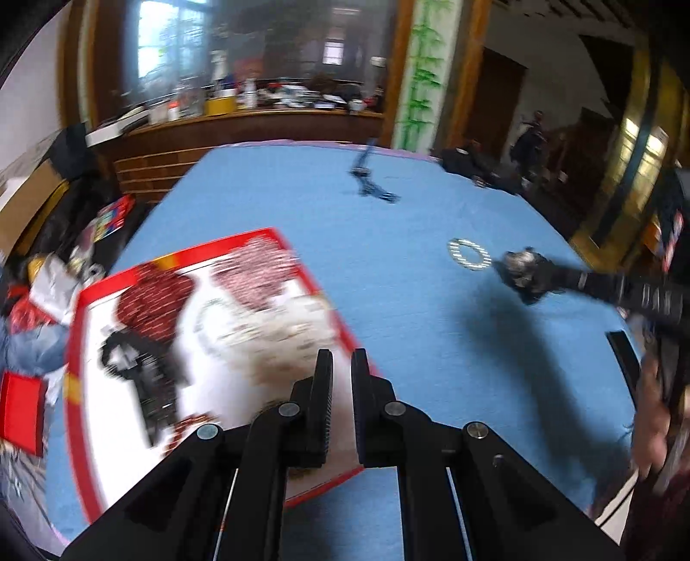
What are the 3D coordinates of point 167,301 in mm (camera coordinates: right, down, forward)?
(-161, 12, 206)

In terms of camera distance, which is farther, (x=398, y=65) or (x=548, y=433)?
(x=398, y=65)

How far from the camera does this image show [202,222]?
35.2 cm

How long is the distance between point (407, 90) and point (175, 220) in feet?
3.019

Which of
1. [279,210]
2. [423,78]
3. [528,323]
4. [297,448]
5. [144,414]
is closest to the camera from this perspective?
[297,448]

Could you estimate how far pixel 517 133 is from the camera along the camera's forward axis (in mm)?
2051

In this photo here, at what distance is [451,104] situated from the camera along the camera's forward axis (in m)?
0.744

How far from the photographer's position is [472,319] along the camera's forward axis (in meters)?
0.279

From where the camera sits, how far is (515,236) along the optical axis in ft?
1.450

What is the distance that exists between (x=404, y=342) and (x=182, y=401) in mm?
208

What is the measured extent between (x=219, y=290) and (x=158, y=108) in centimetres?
86.1

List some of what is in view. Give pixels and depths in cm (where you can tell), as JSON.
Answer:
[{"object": "wooden counter", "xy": [241, 124], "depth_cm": 68.4}, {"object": "pearl bracelet", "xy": [468, 255]}, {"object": "blue striped band", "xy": [370, 184]}, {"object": "red-rimmed white tray", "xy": [74, 341]}, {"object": "blue table", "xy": [387, 302], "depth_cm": 28.4}, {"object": "red box", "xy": [21, 412]}]

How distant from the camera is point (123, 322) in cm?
18.0

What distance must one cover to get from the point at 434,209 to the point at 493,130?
4613mm

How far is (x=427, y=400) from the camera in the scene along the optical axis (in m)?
0.208

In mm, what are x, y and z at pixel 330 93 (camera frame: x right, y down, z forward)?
(-41, -646, 706)

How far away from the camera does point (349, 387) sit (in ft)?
0.676

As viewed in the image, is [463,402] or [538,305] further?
[538,305]
